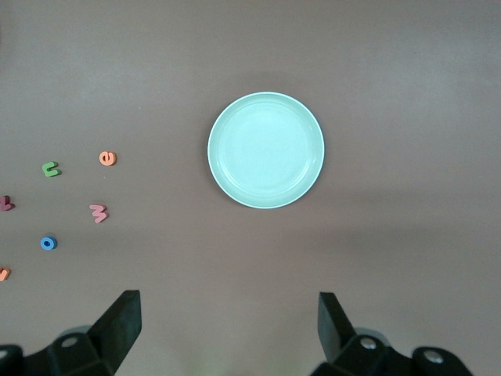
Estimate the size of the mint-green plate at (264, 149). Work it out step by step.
Real span ≈ 19.7 cm
Edges: (207, 150), (323, 150)
Span in pixels = 323 - 207 = 116 px
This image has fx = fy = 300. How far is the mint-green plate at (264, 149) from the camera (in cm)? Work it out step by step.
Depth = focal length * real span / span in pixels = 300 * 19.7 / 116 = 50.9 cm
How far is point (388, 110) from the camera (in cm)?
52.7
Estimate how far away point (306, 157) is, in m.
0.534
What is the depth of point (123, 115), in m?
0.522
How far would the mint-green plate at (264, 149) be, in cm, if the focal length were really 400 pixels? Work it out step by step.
Depth = focal length * real span / span in pixels = 400 * 19.7 / 116 = 67.9 cm
